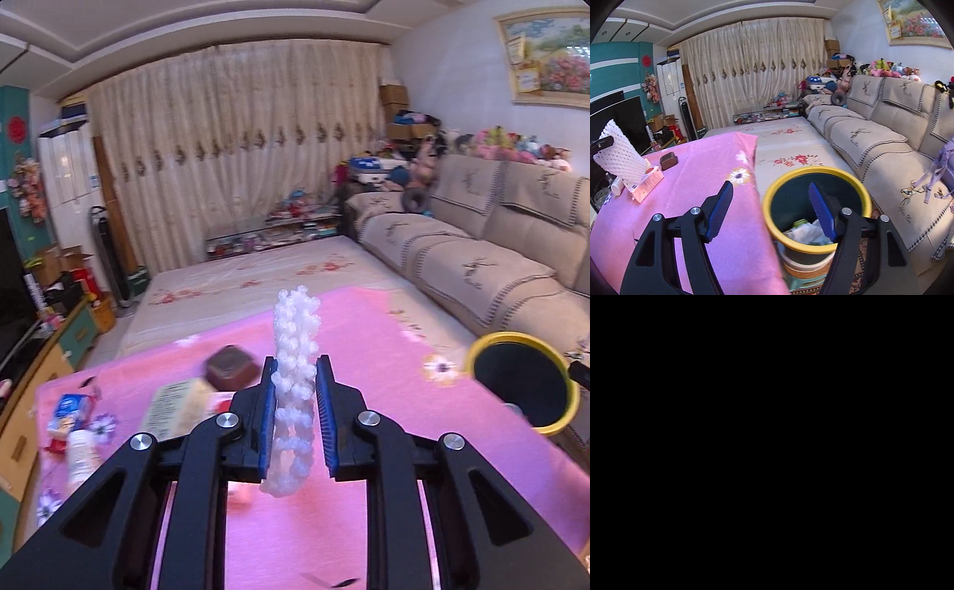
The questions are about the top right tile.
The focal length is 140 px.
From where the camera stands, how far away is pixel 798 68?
237.0 centimetres

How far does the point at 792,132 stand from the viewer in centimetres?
180.1

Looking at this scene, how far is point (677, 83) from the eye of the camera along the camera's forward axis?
1.957m

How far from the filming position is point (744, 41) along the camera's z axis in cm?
208.6

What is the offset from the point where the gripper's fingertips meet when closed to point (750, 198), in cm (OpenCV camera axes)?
(-3.7, 5.4, 10.8)

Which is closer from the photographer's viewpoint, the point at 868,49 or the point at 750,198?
the point at 750,198

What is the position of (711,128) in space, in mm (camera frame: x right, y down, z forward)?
(-1299, -438, 2828)

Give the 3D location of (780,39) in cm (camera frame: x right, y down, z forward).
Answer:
(17.8, -210.1, 207.9)

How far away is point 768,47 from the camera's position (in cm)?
217.2

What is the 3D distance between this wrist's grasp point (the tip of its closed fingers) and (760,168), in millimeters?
1088

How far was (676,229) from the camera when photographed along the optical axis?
5.7 centimetres

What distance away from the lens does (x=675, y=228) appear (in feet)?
0.189

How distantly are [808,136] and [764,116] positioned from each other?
109.5cm

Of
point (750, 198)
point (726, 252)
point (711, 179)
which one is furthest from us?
point (711, 179)

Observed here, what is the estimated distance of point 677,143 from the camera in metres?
2.002

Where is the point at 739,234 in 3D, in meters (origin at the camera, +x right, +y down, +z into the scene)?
(-0.046, 0.126, 0.174)

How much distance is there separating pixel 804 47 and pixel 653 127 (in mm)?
3016

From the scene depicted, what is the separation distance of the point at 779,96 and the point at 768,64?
0.681 metres

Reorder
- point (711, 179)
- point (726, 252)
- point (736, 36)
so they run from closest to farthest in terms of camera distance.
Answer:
point (726, 252)
point (711, 179)
point (736, 36)

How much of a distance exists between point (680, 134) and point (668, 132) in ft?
1.027

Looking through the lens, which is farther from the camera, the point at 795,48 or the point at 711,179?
the point at 795,48

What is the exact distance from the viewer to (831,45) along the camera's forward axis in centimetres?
198.1

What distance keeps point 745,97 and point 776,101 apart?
2.089 feet

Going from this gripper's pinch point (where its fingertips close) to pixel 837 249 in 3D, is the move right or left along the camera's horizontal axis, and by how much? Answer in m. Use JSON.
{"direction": "right", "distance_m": 0.031}

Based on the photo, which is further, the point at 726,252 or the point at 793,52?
the point at 793,52

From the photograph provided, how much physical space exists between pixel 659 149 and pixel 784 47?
9.078 feet

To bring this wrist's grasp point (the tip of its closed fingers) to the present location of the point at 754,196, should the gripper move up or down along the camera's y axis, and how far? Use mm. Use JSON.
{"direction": "down", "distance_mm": 51}
